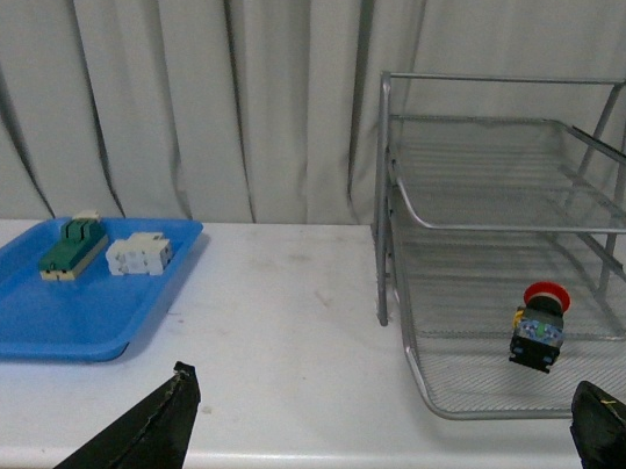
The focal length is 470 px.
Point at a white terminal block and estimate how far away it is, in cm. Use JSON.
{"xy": [138, 252], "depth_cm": 61.4}
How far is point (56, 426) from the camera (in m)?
0.414
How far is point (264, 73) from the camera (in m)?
0.629
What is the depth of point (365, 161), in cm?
70.6
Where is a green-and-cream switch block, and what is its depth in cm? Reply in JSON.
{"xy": [73, 247], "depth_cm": 63.3}
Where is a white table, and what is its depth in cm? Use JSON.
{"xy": [278, 331], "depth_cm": 53.5}
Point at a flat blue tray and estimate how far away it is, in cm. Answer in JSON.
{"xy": [33, 318], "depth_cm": 55.0}
